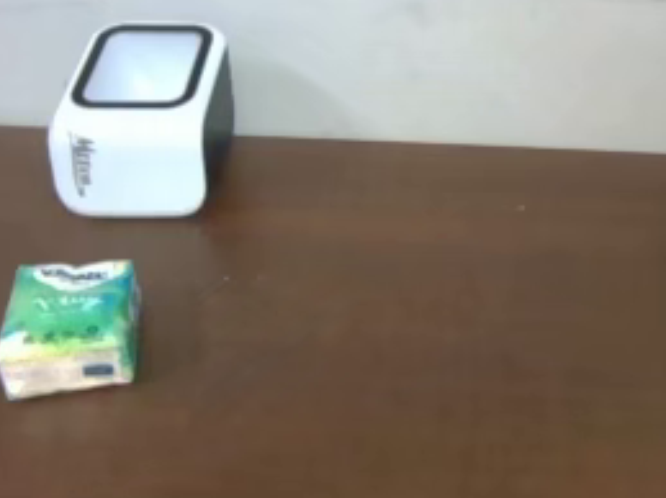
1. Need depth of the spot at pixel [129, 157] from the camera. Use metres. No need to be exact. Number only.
0.53
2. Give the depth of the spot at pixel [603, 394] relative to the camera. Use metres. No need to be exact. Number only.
0.37
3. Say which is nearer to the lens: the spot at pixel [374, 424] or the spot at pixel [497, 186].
spot at pixel [374, 424]
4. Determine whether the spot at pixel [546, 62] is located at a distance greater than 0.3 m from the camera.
Yes
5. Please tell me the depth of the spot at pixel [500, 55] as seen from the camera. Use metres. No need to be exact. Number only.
0.60
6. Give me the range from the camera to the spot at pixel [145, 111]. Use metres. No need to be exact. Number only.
0.53
